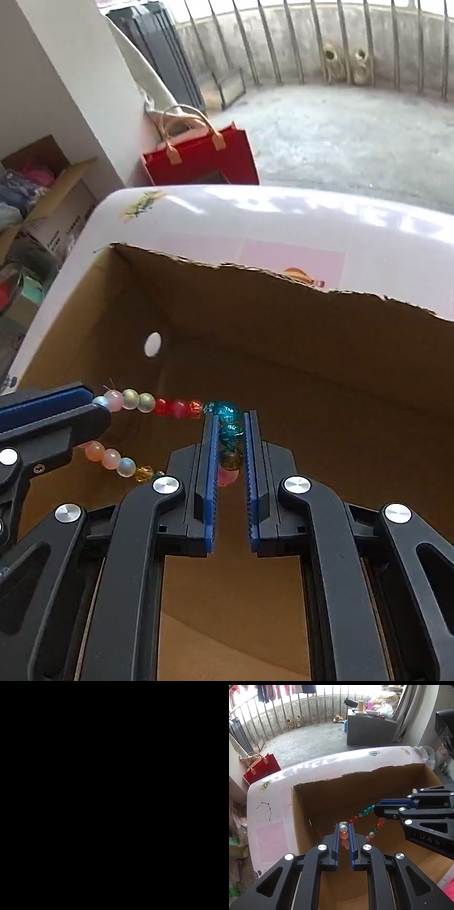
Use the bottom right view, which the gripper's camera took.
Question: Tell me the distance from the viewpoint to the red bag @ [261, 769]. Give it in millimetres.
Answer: It's 763 mm away.

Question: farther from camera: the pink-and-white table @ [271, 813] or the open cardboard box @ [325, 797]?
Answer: My answer is the pink-and-white table.

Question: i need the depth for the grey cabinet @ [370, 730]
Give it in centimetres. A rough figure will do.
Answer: Approximately 103 cm.

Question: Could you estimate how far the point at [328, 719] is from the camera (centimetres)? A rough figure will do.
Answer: It's roughly 174 cm from the lens.

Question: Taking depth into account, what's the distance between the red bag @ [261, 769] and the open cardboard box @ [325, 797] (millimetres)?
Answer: It's about 950 mm.

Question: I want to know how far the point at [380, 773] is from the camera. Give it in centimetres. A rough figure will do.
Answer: Looks like 18 cm.

